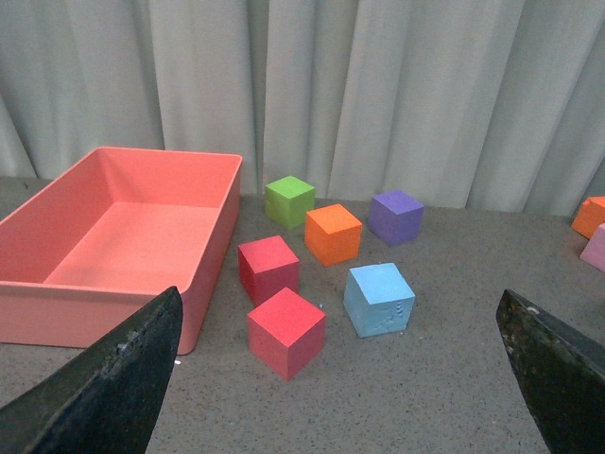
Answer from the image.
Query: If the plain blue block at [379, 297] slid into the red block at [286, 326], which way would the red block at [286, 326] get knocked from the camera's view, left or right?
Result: left
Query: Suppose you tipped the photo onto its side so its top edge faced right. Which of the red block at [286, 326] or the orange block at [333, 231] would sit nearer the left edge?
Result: the red block
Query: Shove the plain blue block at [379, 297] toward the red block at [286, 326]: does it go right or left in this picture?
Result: left
